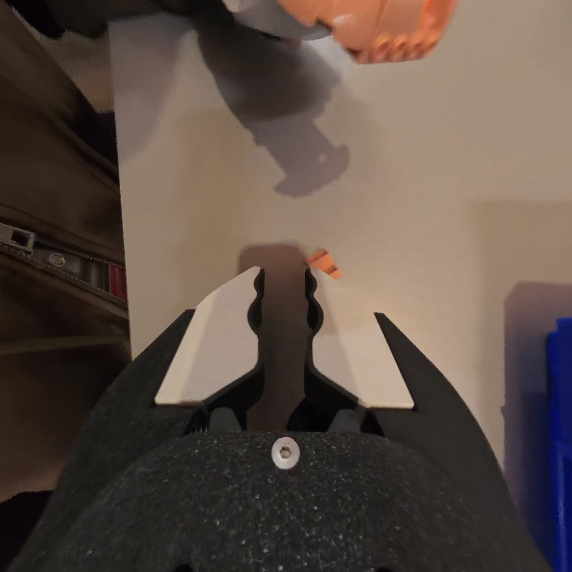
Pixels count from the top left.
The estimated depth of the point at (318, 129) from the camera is 7 in.
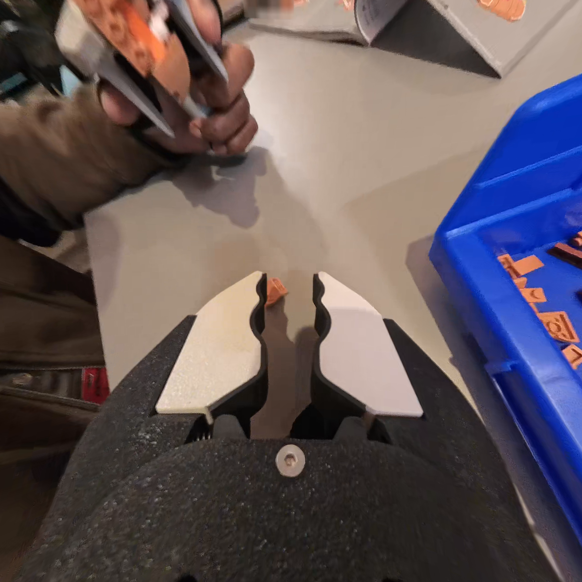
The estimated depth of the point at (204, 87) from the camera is 7 in.
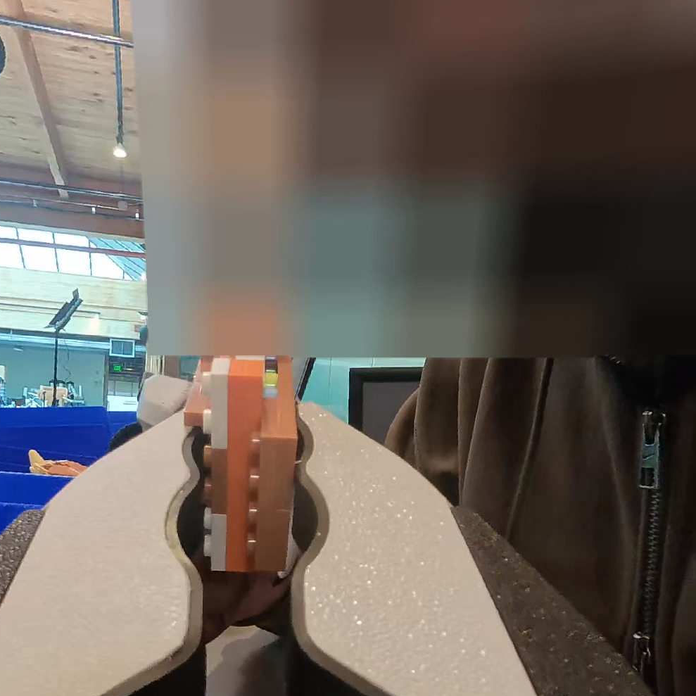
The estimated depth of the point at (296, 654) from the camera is 3 in.
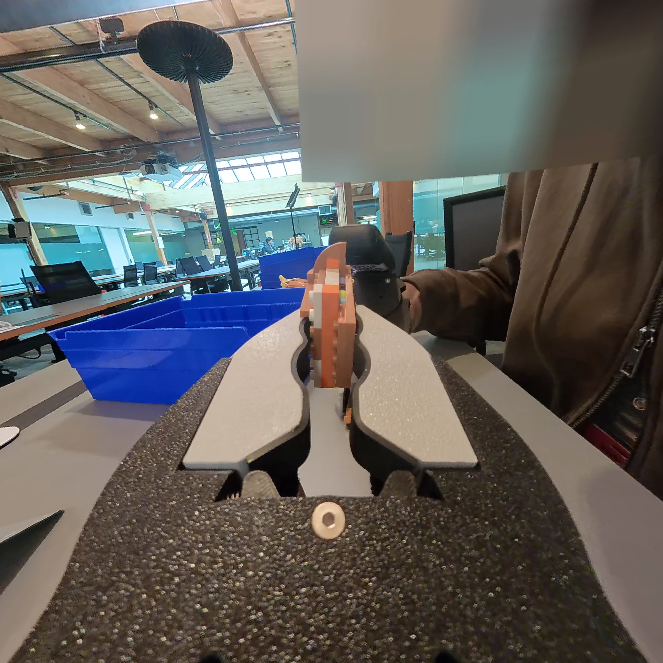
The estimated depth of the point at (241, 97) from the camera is 172 in.
